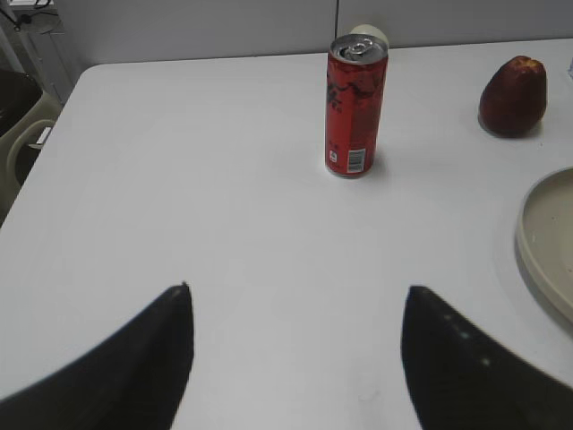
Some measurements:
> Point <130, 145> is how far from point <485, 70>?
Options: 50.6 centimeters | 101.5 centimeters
50.6 centimeters
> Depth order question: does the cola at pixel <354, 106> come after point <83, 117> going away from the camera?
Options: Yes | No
No
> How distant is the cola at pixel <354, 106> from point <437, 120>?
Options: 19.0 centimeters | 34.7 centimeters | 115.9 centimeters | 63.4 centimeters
19.0 centimeters
